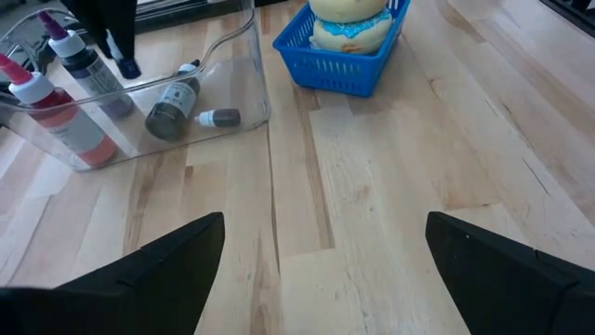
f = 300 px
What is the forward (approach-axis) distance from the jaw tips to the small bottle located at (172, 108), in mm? Roughly 184 millimetres
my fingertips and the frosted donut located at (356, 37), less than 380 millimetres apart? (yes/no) Yes
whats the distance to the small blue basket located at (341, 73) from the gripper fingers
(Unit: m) Roughly 0.226 metres
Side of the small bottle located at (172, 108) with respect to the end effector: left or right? Left
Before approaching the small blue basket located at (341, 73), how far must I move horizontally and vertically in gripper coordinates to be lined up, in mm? 31 millimetres to the right, 44 millimetres up
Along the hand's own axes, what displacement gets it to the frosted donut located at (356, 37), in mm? 43 millimetres to the right, 77 millimetres up, 220 millimetres forward
